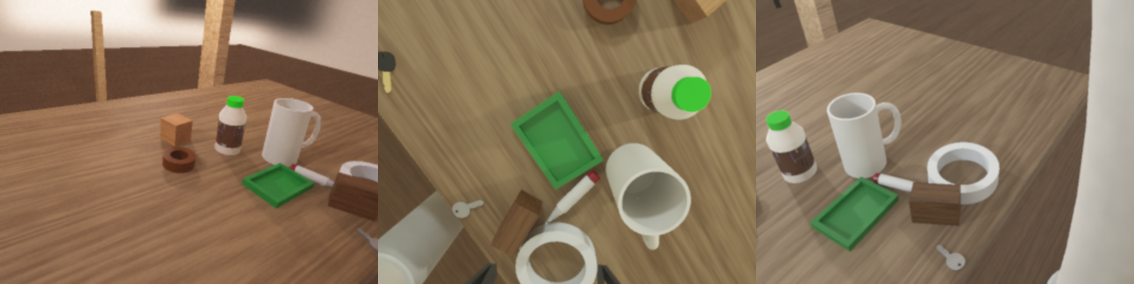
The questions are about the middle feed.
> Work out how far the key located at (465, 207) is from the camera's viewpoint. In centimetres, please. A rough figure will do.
I'd estimate 40 cm.
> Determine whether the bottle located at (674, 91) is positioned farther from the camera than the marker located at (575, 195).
no
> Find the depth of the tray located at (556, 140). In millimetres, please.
It's about 384 mm away.
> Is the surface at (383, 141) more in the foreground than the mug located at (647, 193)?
no
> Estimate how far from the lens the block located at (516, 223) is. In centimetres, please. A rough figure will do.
About 36 cm from the camera.
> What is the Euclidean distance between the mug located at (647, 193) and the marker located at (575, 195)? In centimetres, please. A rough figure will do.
Estimated: 9 cm.
